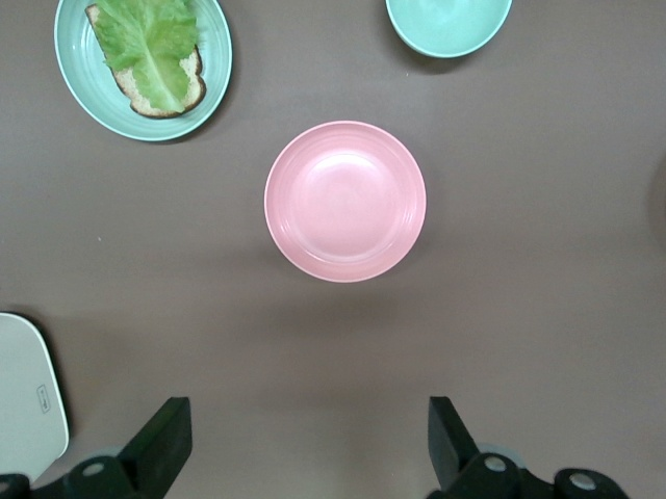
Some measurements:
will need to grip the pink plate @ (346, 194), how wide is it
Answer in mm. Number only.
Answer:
197
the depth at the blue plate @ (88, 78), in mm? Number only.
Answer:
473
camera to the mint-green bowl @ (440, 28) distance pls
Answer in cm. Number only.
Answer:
46.4
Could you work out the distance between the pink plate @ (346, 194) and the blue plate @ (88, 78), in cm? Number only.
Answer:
33.5
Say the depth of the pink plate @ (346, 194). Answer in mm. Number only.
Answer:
514
